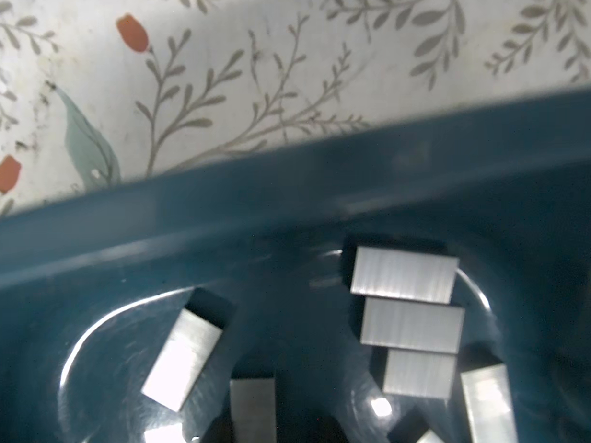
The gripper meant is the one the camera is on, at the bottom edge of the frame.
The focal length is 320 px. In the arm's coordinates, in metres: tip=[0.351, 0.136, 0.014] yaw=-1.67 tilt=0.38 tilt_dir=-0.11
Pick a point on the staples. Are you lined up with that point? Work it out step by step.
Staples: pixel (253, 423)
Going straight down, the gripper lands at: (273, 435)
Offset right in the picture ≈ -0.005 m
Offset up in the picture ≈ 0.003 m
Picture right, in the arm's axes = (cos(yaw), sin(yaw)) = (cos(-1.67), sin(-1.67)) = (-0.099, -0.995)
Picture up, in the arm's axes = (-sin(yaw), cos(yaw)) = (0.995, -0.099)
Move = offset right × picture right + offset up × picture up = -0.005 × (-0.099, -0.995) + 0.003 × (0.995, -0.099) = (0.003, 0.005) m
New position = tip + move = (0.351, 0.136) + (0.003, 0.005) = (0.354, 0.141) m
Length of the move = √(0.003² + 0.005²) = 0.006 m
Lined up (within 0.02 m)? 0.006 < 0.02, so yes
